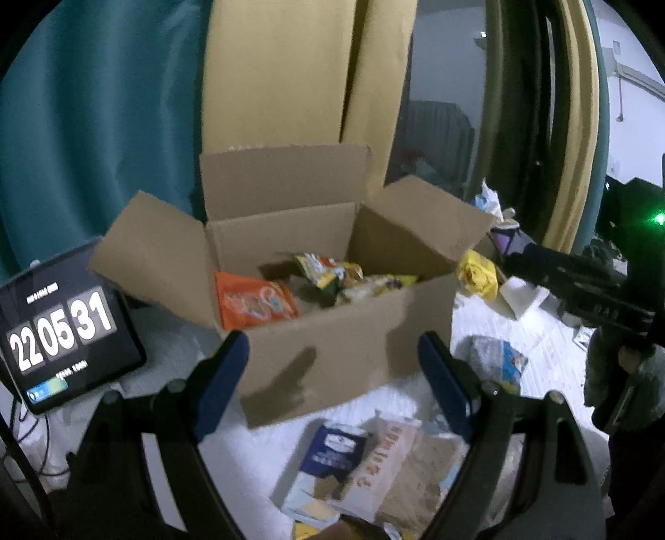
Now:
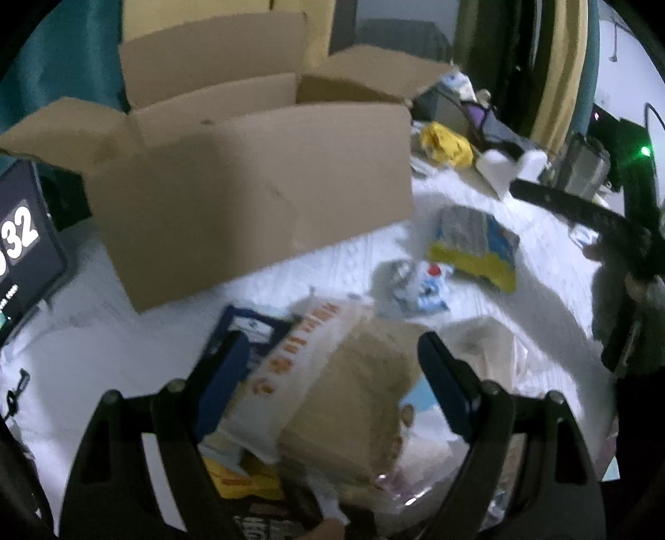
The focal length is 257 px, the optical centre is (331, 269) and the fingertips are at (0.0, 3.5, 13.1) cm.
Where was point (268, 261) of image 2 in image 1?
[350, 396]
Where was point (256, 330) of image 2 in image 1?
[343, 444]
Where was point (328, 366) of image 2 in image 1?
[402, 470]
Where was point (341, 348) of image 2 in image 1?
[408, 458]
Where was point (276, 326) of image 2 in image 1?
[356, 440]
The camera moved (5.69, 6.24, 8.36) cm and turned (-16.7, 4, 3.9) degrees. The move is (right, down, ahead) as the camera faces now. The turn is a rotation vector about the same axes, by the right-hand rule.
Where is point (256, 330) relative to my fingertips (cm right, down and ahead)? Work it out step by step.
Match in image 1: (343, 444)
Lens distortion: too large to triangulate
Depth ≈ 16.5 cm
Right of the camera ≈ -5.1 cm
Down from the camera ≈ 4.2 cm
Offset = (right, down, depth) − fingertips = (-5.1, 4.2, 16.5) − (0.0, 3.5, 13.1) = (-5.1, 0.7, 3.4) cm
Would the fingertips close on that exact spot? no
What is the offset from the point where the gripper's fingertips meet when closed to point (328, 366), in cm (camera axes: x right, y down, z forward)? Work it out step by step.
Match in image 1: (402, 470)
Lens distortion: too large to triangulate
Depth ≈ 12.1 cm
Right of the camera ≈ -0.1 cm
Down from the camera ≈ 4.9 cm
Offset = (right, down, depth) − fingertips = (-0.1, 4.9, 12.1) − (0.0, 3.5, 13.1) = (-0.1, 1.4, -1.0) cm
Would the fingertips close on that exact spot? maybe
